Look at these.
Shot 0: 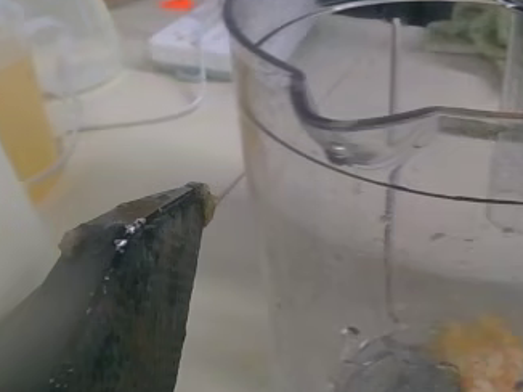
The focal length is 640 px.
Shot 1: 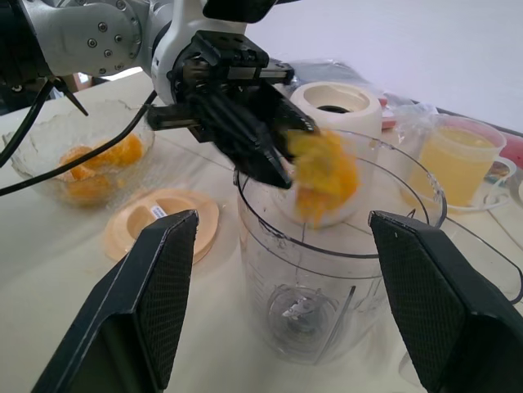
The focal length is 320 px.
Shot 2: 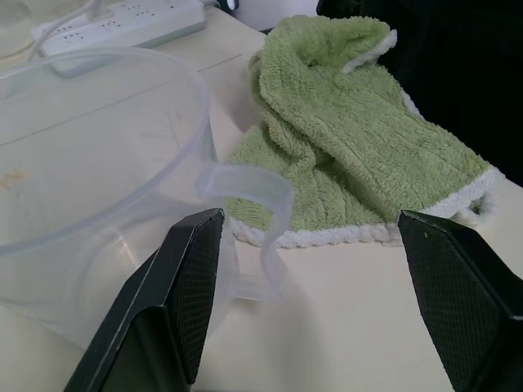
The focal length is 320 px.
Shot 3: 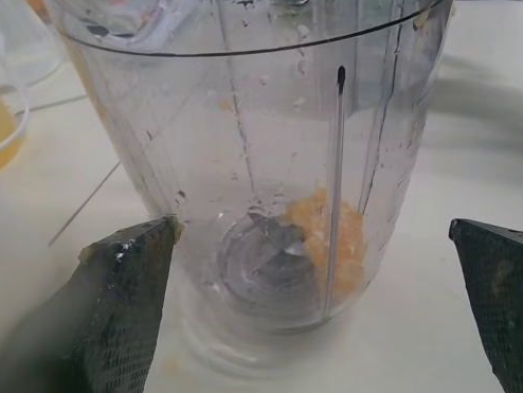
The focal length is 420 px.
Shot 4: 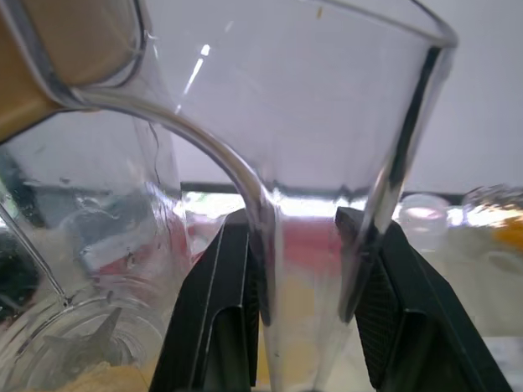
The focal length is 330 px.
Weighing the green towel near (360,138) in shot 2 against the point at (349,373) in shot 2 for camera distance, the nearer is the point at (349,373) in shot 2.
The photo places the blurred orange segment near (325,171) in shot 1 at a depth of 0.157m.
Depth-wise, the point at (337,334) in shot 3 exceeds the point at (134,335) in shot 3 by 0.136m.
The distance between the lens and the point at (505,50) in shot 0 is 0.202m.
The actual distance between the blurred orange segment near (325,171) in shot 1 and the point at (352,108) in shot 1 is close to 0.265m.
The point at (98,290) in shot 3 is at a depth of 0.064m.
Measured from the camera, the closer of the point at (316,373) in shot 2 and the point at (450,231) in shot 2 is the point at (450,231) in shot 2.
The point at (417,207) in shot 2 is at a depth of 0.177m.
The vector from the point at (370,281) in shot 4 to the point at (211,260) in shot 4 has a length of 0.034m.
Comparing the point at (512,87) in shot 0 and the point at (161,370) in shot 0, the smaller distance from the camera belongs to the point at (161,370) in shot 0.
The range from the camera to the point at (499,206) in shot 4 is 0.491m.
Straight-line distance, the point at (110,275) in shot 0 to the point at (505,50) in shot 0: 0.175m.
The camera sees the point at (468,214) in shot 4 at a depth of 0.496m.
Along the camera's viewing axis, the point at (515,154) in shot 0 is 0.100m out.
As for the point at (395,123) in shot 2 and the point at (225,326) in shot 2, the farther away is the point at (395,123) in shot 2.
